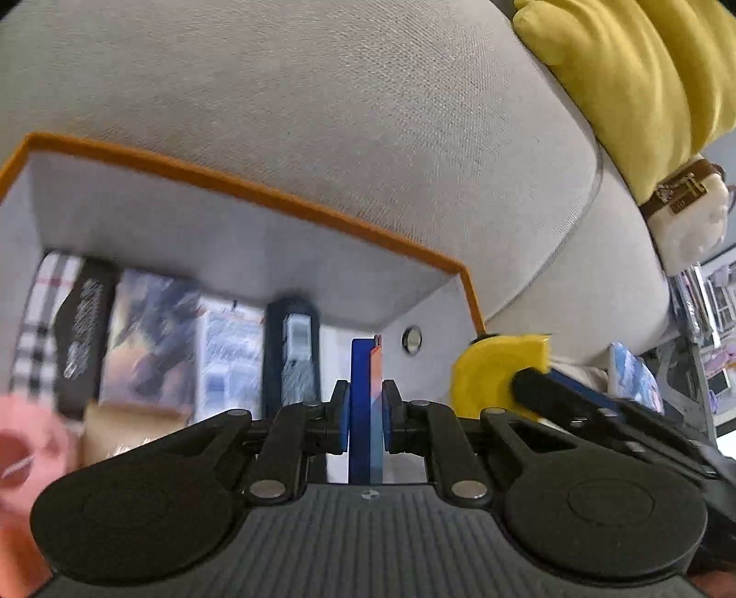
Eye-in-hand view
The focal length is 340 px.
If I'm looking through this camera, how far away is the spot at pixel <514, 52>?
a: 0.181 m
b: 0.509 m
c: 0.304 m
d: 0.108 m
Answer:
a
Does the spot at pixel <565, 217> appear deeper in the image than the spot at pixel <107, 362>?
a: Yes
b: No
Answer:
a
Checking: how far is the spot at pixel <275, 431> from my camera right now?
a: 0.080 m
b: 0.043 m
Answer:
a
